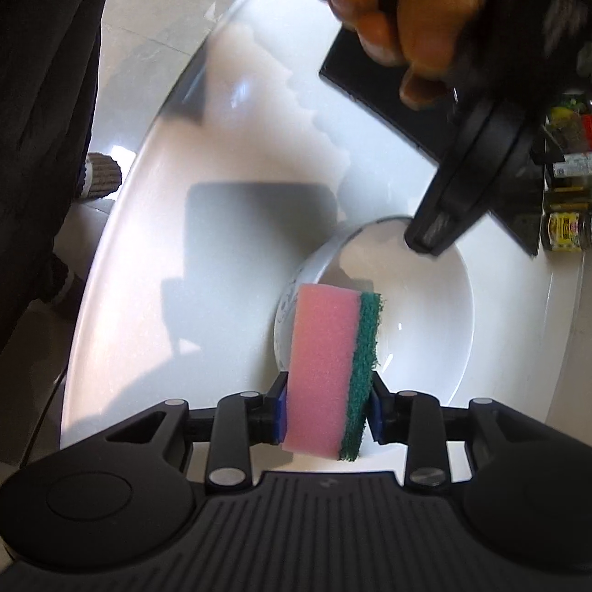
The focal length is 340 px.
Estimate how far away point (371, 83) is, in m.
0.274
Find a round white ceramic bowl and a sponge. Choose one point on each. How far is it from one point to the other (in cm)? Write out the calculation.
Round white ceramic bowl: pixel (425, 331), depth: about 26.7 cm
Sponge: pixel (336, 321), depth: about 12.1 cm
Gap across the image: about 7.7 cm
Depth gap = 26.7 - 12.1 = 14.6 cm
Straight-line distance = sqrt(gap across the image^2 + depth gap^2) = sqrt(7.7^2 + 14.6^2) = 16.5 cm
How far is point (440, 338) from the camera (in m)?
0.260
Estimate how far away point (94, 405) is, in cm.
18.7
